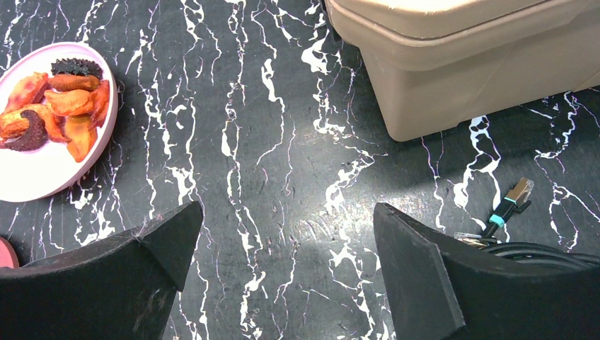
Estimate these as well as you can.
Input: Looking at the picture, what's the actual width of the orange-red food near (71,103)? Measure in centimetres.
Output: 3 centimetres
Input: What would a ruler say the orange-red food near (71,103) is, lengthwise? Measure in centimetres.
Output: 5 centimetres
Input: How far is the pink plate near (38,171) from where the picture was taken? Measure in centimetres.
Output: 36 centimetres
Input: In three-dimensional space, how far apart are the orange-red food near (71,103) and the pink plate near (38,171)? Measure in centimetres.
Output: 10 centimetres
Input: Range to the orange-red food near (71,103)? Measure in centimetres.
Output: 34 centimetres
